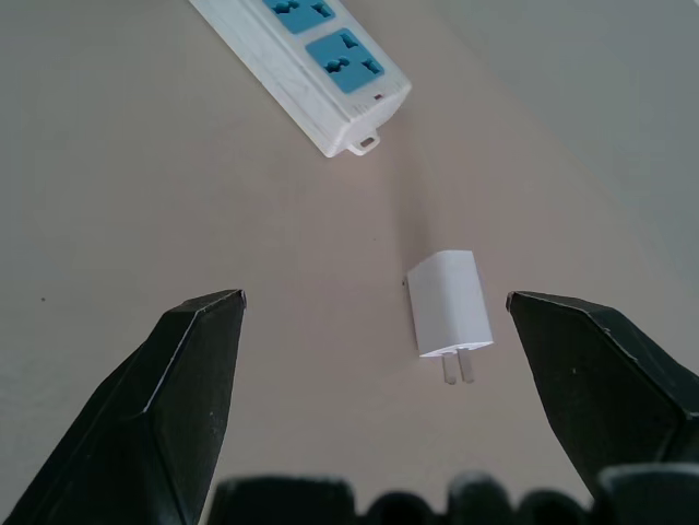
spatial distance point (446,306) to the white charger @ (450,304): 0.3 cm
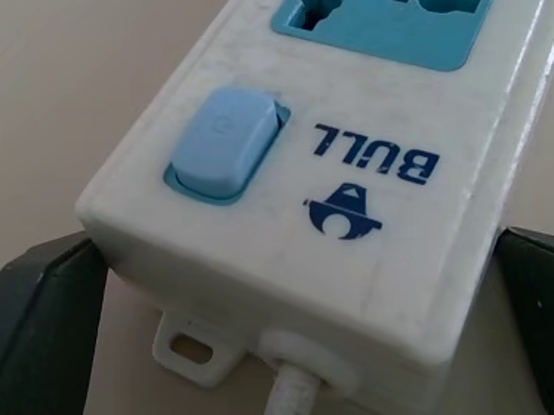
spatial distance point (230,310) to point (273,214): 1.7 cm
